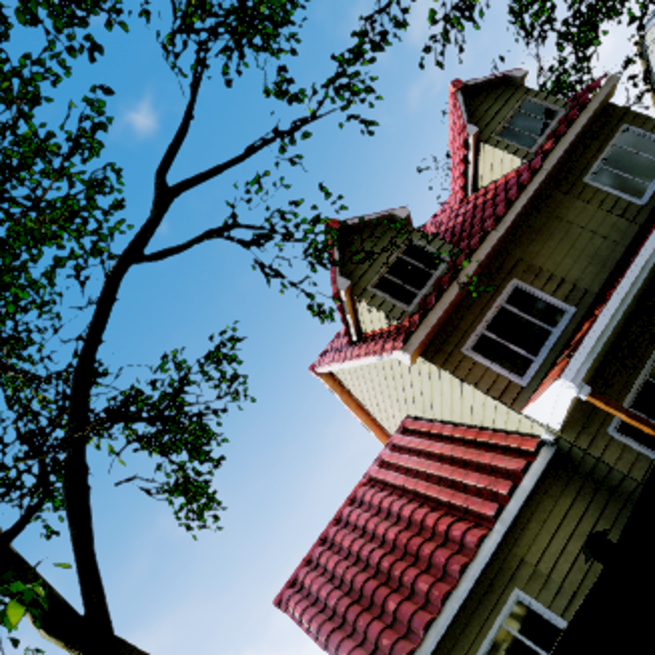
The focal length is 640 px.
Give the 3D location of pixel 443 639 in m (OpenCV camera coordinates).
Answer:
(2.03, 5.31, 10.64)

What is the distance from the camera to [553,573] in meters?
10.8

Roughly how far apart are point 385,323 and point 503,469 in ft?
12.5

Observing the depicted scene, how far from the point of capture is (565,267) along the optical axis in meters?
12.8

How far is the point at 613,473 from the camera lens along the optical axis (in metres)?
10.8

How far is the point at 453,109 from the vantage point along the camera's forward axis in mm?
15425

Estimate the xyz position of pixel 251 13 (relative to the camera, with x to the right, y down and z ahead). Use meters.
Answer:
(-1.18, -5.15, 10.73)

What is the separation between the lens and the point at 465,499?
464 inches

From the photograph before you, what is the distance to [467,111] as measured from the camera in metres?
15.4

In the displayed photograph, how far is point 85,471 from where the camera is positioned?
9.30 meters

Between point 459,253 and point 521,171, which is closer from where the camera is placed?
point 459,253

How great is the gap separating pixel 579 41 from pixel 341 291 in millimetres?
7880

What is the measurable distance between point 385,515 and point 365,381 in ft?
11.7

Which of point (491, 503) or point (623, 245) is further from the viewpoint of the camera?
point (623, 245)

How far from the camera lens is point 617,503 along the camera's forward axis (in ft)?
36.8

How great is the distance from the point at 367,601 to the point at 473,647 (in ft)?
7.26

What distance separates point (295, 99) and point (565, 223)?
626 centimetres

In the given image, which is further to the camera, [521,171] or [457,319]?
[521,171]

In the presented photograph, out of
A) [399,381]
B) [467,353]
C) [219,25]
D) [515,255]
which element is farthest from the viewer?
[399,381]

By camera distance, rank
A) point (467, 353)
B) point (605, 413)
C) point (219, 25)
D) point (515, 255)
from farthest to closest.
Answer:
1. point (515, 255)
2. point (467, 353)
3. point (605, 413)
4. point (219, 25)

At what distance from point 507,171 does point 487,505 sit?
7.99 meters

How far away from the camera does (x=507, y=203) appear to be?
13594mm

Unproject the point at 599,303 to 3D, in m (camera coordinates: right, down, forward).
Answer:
(4.67, -0.39, 10.59)
